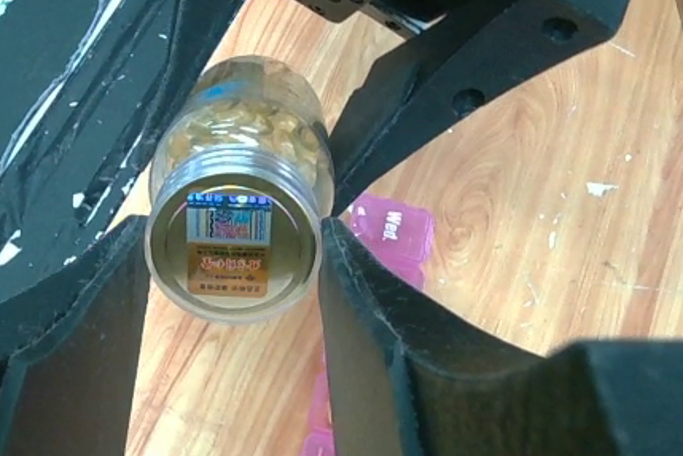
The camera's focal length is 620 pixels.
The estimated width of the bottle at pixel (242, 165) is 49 millimeters.
